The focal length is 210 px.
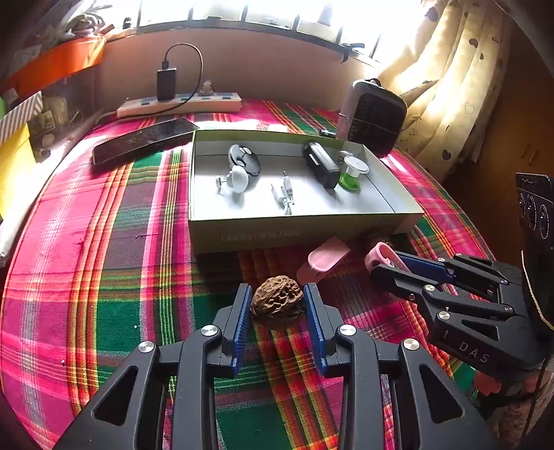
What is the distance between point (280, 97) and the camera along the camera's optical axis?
1.671 ft

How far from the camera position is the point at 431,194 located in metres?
0.335

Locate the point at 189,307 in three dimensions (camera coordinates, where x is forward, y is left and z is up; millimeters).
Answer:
(126, 57, -47)

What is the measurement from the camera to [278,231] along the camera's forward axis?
6.06 inches

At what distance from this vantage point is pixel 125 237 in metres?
0.146

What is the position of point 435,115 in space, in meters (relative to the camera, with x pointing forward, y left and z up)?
(0.541, -0.590, 0.448)

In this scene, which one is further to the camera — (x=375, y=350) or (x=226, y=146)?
(x=226, y=146)

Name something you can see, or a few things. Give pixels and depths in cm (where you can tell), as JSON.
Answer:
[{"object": "curtain", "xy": [450, 87]}, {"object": "power strip", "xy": [214, 105], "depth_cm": 34.4}, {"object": "brown walnut", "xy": [277, 302], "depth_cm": 10.4}, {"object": "phone", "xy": [142, 142], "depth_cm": 22.2}]

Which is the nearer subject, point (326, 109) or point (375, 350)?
point (375, 350)

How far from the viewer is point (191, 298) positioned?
5.11 inches

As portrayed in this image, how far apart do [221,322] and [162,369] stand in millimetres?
33

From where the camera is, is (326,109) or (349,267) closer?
(349,267)

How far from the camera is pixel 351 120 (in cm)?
29.5

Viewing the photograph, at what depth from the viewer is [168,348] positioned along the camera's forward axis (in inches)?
2.72

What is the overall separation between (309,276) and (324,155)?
16.2 centimetres

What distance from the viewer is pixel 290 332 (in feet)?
0.427

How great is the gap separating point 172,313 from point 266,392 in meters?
0.077

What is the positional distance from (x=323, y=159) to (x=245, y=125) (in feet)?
0.546
